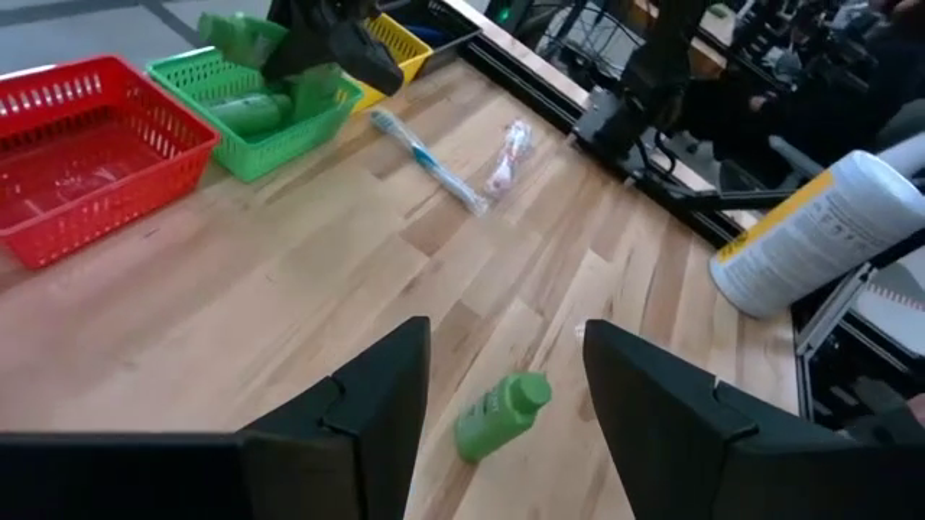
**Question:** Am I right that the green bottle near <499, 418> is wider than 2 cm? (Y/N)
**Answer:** Y

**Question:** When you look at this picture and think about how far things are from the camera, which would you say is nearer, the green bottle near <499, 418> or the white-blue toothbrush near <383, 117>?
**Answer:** the green bottle

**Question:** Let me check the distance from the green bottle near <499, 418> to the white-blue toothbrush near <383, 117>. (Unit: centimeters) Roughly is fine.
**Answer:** approx. 37 cm

